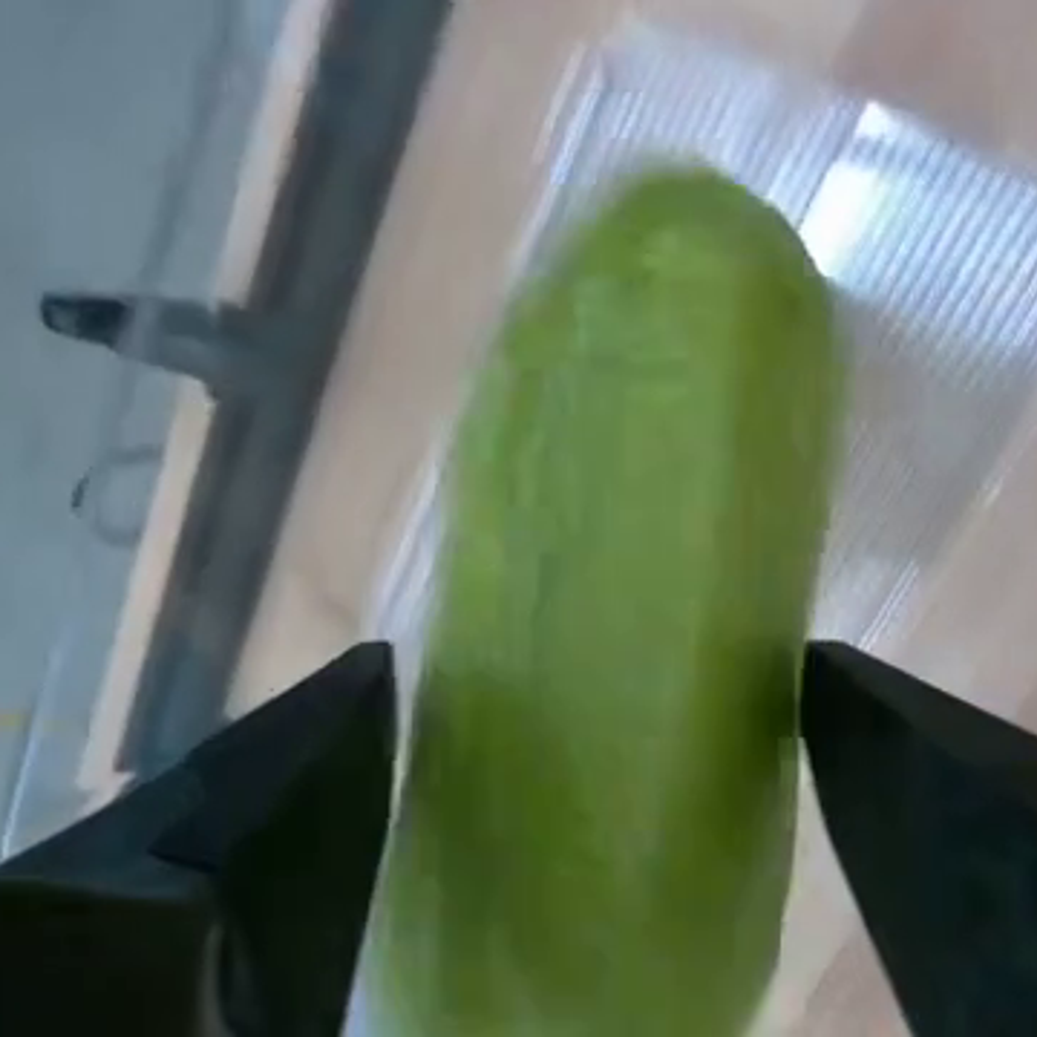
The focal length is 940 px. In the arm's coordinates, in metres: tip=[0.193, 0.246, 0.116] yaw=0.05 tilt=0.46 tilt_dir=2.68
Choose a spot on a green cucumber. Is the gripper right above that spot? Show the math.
Green cucumber: pixel (635, 577)
Spot straight below the gripper: (599, 689)
Offset right in the picture ≈ 0.008 m
Offset up in the picture ≈ 0.016 m
Picture right, in the arm's axes = (cos(yaw), sin(yaw)) = (cos(0.05), sin(0.05)) = (0.999, 0.050)
Picture up, in the arm's axes = (-sin(yaw), cos(yaw)) = (-0.050, 0.999)
Move = offset right · picture right + offset up · picture up = 0.008 · (0.999, 0.050) + 0.016 · (-0.050, 0.999) = (0.007, 0.016) m
New position = tip + move = (0.193, 0.246) + (0.007, 0.016) = (0.200, 0.262) m
Length of the move = √(0.007² + 0.016²) = 0.017 m
Lined up (within 0.02 m)? 0.017 < 0.02, so yes
